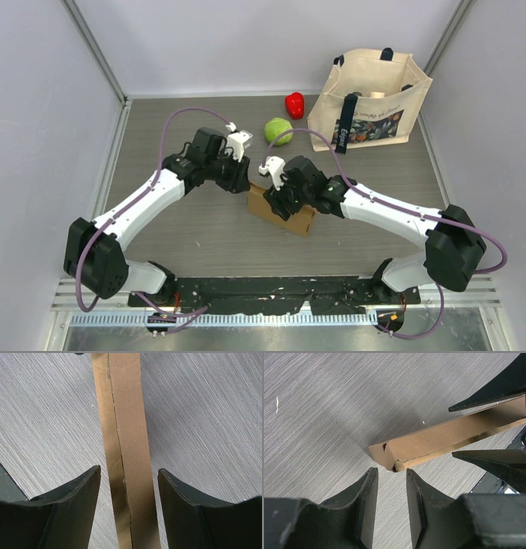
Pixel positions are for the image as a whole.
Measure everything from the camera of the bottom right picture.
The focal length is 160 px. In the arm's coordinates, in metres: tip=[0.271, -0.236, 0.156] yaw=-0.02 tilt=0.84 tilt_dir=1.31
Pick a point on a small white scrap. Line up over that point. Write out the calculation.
Small white scrap: pixel (277, 403)
Spot straight below the gripper: (390, 470)
Error right in the picture ~ -0.139 m
Error up in the picture ~ 0.083 m
Picture right, in the arm's axes = (cos(yaw), sin(yaw)) = (cos(-0.02), sin(-0.02)) = (1.000, -0.020)
Picture up, in the arm's axes = (-sin(yaw), cos(yaw)) = (0.020, 1.000)
Move = error right * picture right + error up * picture up = -0.139 * (1.000, -0.020) + 0.083 * (0.020, 1.000) = (-0.137, 0.086) m
Target = tip + move = (0.271, -0.236) + (-0.137, 0.086) = (0.134, -0.150) m
Length of the move = sqrt((-0.137)**2 + 0.086**2) = 0.162 m
Lined up before the move (within 0.02 m)? 0.162 >= 0.02, so no
